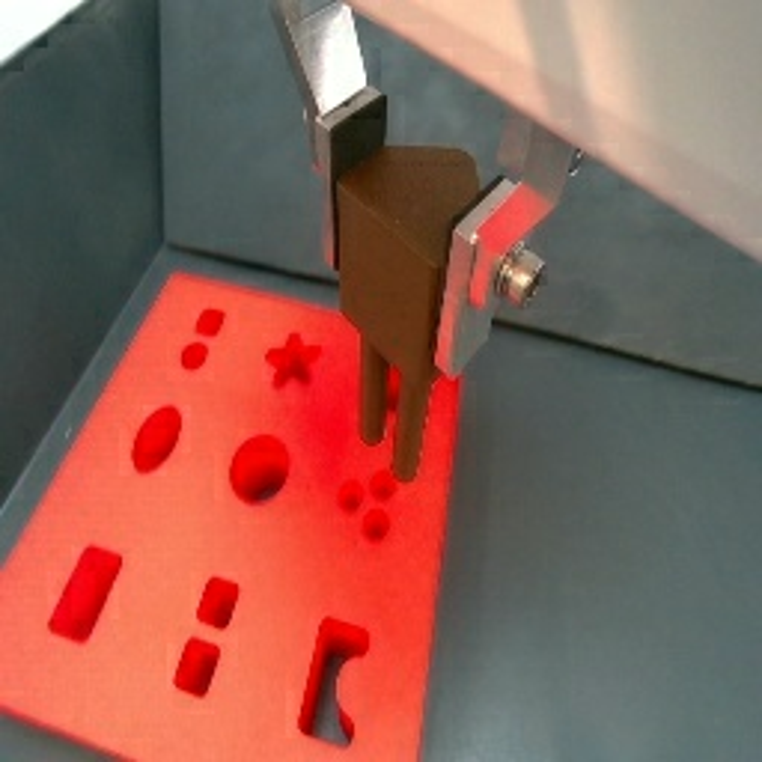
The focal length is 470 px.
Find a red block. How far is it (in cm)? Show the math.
Position in the image: (221, 534)
Edges: (39, 503), (438, 548)
Apparent size = √((438 − 39)² + (548 − 503)²) = 402 px
Real size ≈ 23.1 cm
Depth = focal length × real size / apparent size = 470 × 23.1 / 402 = 27.0 cm
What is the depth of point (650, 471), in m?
0.344
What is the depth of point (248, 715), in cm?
21.8
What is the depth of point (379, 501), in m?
0.274
